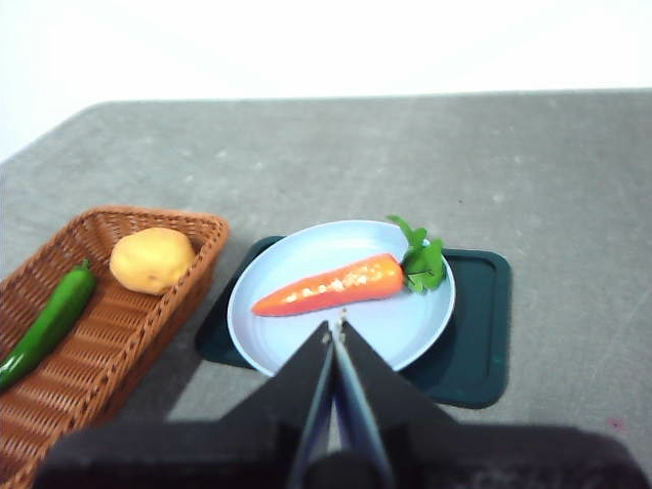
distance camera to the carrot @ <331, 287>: 40.2 centimetres
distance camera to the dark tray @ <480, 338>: 37.3 centimetres
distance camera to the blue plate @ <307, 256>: 46.4 centimetres
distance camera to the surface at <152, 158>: 72.8 centimetres
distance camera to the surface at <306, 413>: 8.2 centimetres
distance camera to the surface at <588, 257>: 42.4 centimetres
